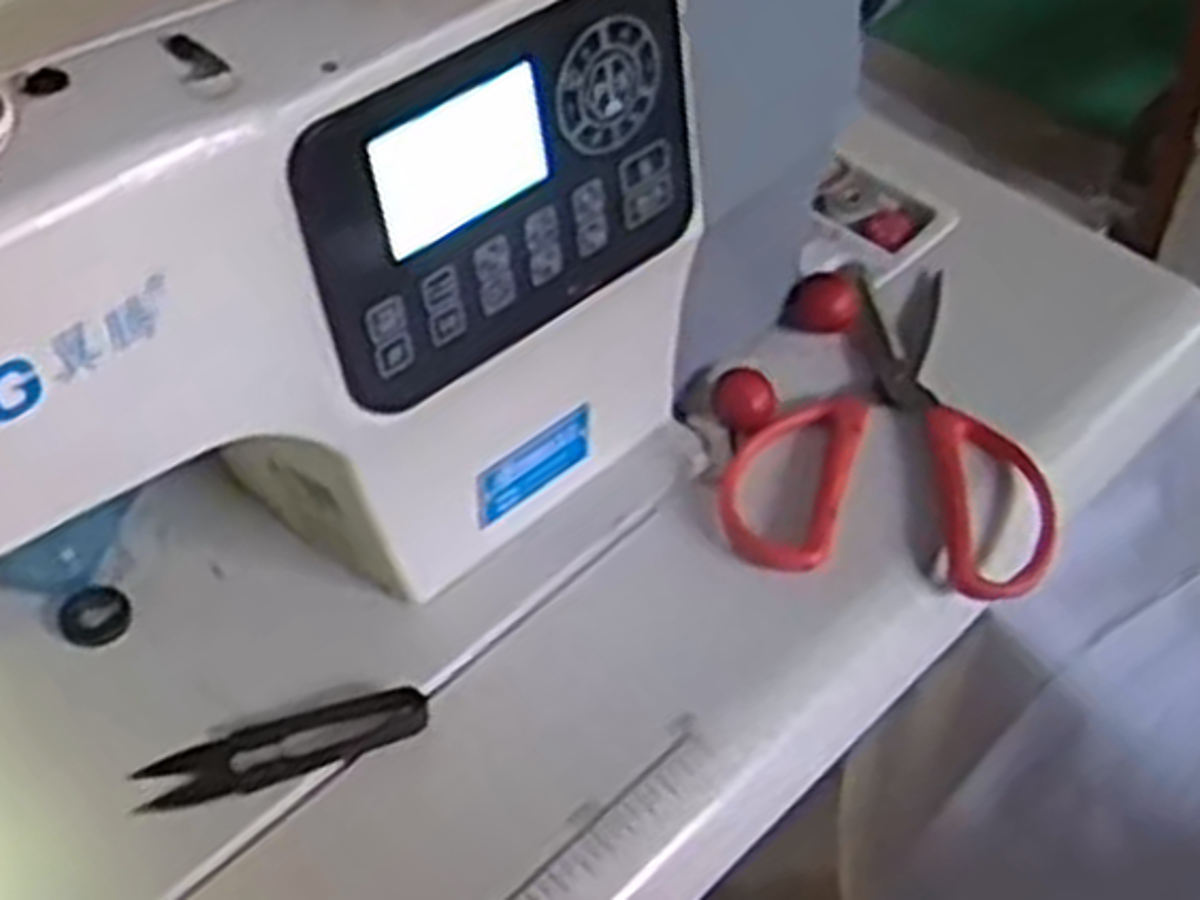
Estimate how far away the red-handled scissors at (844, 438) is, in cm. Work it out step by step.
Opposite edges: (714, 508), (1060, 510)
Real size across the view ≈ 14.5 cm
Size in pixels = sqrt((1060 - 714)^2 + (510 - 508)^2) = 346 px
Focal length ≈ 1610 px
Distance from the camera = focal length * real size / size in pixels = 1610 * 14.5 / 346 = 67.5 cm
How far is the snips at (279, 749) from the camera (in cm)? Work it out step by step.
Opposite edges: (139, 805), (429, 714)
Real size across the view ≈ 10.5 cm
Size in pixels = sqrt((429 - 139)^2 + (805 - 714)^2) = 304 px
Distance from the camera = focal length * real size / size in pixels = 1610 * 10.5 / 304 = 55.6 cm
